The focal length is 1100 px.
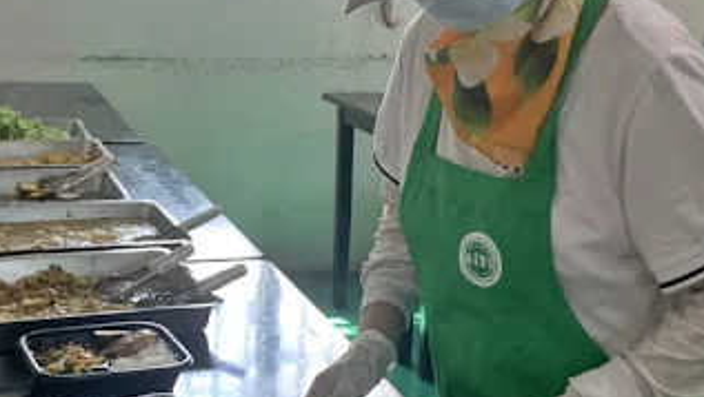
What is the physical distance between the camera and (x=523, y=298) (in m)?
1.25

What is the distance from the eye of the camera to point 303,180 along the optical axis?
4.19m

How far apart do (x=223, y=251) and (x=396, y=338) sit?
0.58 metres

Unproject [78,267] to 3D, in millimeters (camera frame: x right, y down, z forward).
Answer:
(-450, 114, 1794)

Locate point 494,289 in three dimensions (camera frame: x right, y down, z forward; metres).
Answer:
(0.16, 0.10, 1.28)

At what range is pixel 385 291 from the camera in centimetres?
153

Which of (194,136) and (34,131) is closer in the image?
(34,131)

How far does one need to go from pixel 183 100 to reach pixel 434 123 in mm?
2657

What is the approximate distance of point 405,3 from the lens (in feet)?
13.8

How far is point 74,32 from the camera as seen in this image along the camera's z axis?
3729 millimetres

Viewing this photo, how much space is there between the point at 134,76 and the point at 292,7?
2.04 ft

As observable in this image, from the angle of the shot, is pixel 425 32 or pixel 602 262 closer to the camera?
pixel 602 262

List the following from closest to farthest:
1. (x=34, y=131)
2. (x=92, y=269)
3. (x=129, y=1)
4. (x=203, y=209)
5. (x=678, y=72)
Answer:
1. (x=678, y=72)
2. (x=92, y=269)
3. (x=203, y=209)
4. (x=34, y=131)
5. (x=129, y=1)

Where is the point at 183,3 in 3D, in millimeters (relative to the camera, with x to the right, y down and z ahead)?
(-592, -685, 3829)

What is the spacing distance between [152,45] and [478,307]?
2752 mm

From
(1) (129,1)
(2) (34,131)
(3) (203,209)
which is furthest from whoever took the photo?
(1) (129,1)

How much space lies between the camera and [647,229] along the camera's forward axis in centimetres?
117

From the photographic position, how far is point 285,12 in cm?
397

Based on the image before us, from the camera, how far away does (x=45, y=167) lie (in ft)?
7.91

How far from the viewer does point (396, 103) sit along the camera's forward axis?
149 centimetres

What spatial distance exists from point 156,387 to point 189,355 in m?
0.09

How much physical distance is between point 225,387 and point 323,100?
2.69 m

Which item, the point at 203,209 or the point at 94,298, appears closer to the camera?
the point at 94,298
